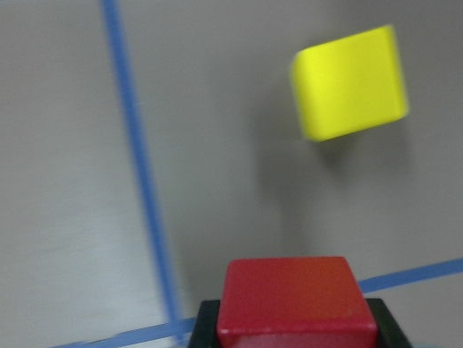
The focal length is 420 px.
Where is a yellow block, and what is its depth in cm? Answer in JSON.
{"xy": [348, 84], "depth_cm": 23.6}
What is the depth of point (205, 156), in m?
0.283
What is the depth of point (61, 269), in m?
0.293
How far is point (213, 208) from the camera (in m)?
0.290
